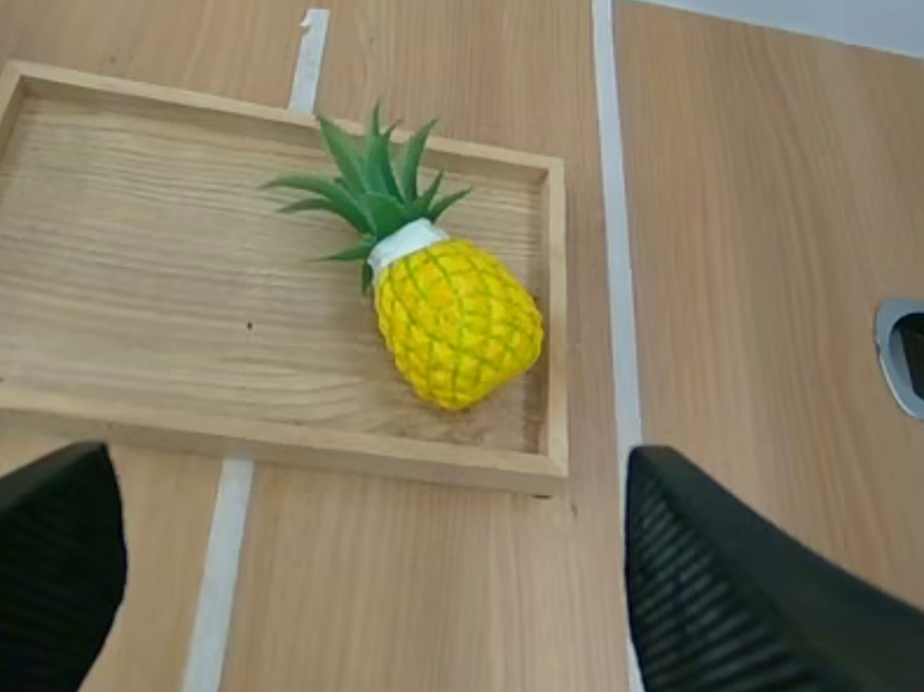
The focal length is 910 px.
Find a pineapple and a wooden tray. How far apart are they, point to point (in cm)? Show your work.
Pineapple: at (462, 326), depth ≈ 34.0 cm
Wooden tray: at (113, 288), depth ≈ 37.4 cm
Difference across the image ≈ 14.5 cm
Depth difference = 37.4 - 34.0 = 3.4 cm
Distance = √(difference across the image² + depth difference²) = √(14.5² + 3.4²) = 14.9 cm
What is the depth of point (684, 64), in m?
0.534
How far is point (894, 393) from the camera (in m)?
0.444
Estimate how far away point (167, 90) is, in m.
0.414
